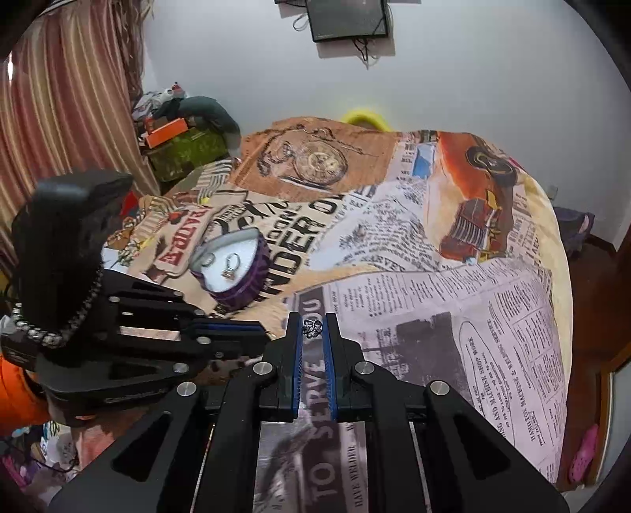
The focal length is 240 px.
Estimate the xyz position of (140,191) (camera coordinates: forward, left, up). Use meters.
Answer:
(1.472, 1.257, 0.520)

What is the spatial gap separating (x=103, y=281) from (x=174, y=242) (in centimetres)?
24.5

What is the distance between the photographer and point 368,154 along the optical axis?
584 mm

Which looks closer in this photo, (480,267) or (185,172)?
(480,267)

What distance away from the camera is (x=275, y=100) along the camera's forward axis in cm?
128.4

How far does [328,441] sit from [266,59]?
166.4 cm

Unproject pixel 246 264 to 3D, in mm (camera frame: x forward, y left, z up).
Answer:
(269, 68, -4)

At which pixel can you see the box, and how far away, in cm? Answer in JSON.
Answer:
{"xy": [233, 272], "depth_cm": 26.5}

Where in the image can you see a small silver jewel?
(313,328)

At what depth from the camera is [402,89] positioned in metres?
0.962

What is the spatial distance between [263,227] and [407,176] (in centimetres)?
38.2

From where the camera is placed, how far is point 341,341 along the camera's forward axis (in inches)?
3.73

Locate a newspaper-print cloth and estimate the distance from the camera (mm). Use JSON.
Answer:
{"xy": [434, 284], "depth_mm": 218}

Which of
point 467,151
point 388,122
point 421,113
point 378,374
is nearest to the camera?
point 378,374

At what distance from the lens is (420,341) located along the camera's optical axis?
7.13 inches

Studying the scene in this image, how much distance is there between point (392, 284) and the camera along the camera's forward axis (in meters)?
0.214

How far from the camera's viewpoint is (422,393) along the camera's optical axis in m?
0.066

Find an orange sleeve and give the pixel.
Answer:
(15, 390)

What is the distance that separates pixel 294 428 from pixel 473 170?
578 mm

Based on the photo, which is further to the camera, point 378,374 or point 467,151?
point 467,151

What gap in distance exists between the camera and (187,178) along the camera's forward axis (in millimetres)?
1092
